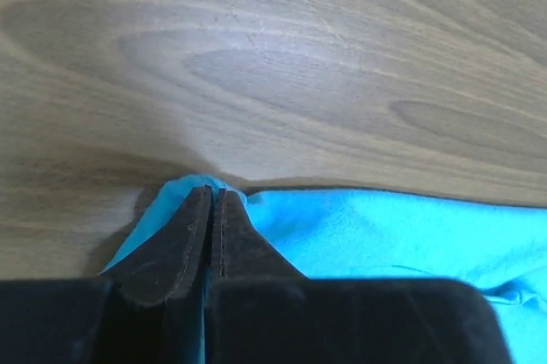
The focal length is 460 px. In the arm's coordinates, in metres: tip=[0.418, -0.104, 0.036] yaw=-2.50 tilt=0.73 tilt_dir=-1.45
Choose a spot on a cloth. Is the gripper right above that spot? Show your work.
Cloth: pixel (534, 261)
Where the gripper would land: (194, 178)
Offset right in the image: about 0.210 m
Offset up in the image: about -0.082 m
Image right, in the arm's axes = (cos(yaw), sin(yaw)) = (cos(-2.50), sin(-2.50)) = (-0.801, -0.598)
Image up, in the arm's axes = (-sin(yaw), cos(yaw)) = (0.598, -0.801)
Move = offset right * image right + offset up * image up = 0.210 * (-0.801, -0.598) + (-0.082) * (0.598, -0.801) = (-0.217, -0.060) m
Goal = tip + move = (0.418, -0.104) + (-0.217, -0.060) = (0.201, -0.164) m
Length of the move = sqrt((-0.217)^2 + (-0.060)^2) = 0.225 m
Lined up (within 0.02 m)? 0.225 >= 0.02, so no
